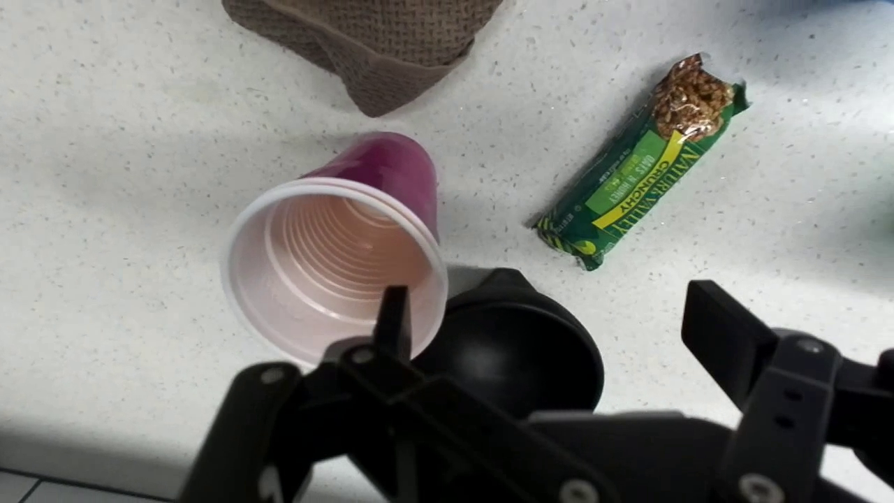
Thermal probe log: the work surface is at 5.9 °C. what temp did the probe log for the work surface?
5.9 °C
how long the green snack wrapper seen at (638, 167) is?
~12.7 cm
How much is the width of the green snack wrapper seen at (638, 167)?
~4.2 cm
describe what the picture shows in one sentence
A black gripper is over a speckled white surface with a purple cup on its side, a black bowl, a green granola bar wrapper and a brown cloth.
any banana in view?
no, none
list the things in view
purple cup, black bowl, green snack wrapper, brown cloth, black gripper
